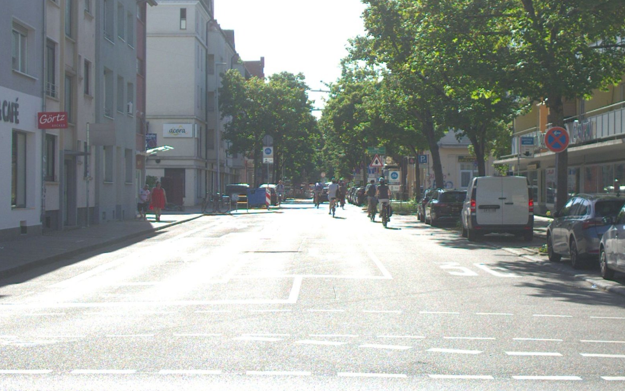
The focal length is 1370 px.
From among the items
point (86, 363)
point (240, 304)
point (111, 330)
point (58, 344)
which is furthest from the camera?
point (240, 304)

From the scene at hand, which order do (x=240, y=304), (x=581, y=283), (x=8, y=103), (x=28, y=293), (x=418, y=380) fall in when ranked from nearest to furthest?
(x=418, y=380)
(x=240, y=304)
(x=28, y=293)
(x=581, y=283)
(x=8, y=103)

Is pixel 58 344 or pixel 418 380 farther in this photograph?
pixel 58 344

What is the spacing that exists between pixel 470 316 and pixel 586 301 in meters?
3.66

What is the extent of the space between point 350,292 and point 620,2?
12.2 meters

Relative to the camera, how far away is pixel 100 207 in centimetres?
4682

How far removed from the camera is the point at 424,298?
63.2 ft

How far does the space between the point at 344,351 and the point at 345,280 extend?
9.73 metres

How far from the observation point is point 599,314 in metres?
17.7

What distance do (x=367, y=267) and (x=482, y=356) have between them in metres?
13.5

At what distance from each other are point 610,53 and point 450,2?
4745mm

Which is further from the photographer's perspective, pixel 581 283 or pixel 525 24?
pixel 525 24

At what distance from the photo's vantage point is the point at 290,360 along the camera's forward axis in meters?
12.0

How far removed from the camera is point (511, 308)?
18239 mm

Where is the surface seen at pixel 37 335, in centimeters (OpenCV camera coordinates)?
(-294, 149, 1462)

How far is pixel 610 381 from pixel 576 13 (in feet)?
72.3

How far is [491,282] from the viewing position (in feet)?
75.6

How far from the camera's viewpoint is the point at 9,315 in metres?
17.1

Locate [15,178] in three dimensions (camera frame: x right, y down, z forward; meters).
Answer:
(-7.48, -0.42, 34.31)

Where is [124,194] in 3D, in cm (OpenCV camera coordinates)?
(-725, -5, 5270)

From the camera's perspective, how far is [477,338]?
14.2 meters

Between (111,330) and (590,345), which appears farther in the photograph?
(111,330)

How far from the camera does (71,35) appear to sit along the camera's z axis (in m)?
42.2
